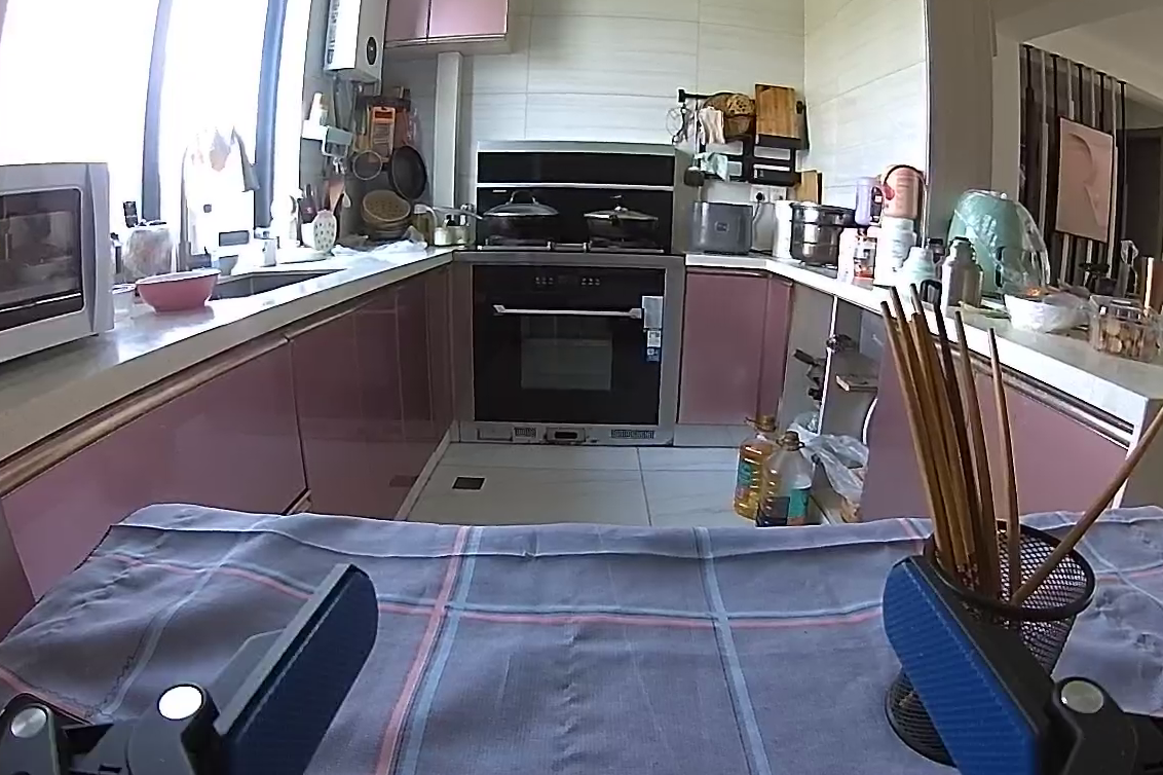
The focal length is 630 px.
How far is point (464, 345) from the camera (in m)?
2.471
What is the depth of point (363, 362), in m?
1.477
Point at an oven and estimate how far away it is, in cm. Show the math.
Location: (569, 351)
Endpoints: (462, 344), (679, 350)
Apparent size = sqrt((679 - 462)^2 + (350 - 344)^2) = 217 px
Actual size: about 86.8 cm
Depth = focal length * actual size / apparent size = 630 * 86.8 / 217 = 252.0 cm
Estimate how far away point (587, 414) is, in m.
2.589
